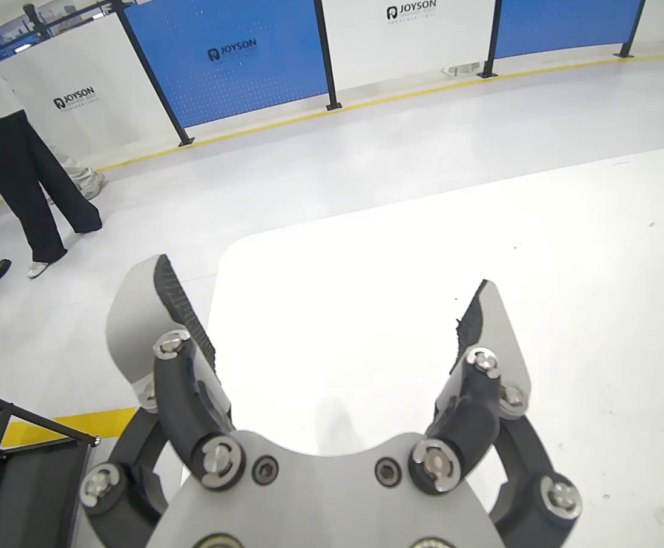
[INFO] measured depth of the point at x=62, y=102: 7.1 ft.
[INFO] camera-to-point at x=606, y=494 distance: 0.6 ft.
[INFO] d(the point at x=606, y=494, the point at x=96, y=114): 11.2 ft.
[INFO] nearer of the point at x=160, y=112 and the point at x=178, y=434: The point at x=178, y=434.
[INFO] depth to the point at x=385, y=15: 6.7 ft.
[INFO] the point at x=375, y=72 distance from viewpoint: 7.6 ft.
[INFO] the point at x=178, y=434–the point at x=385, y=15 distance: 9.2 ft.
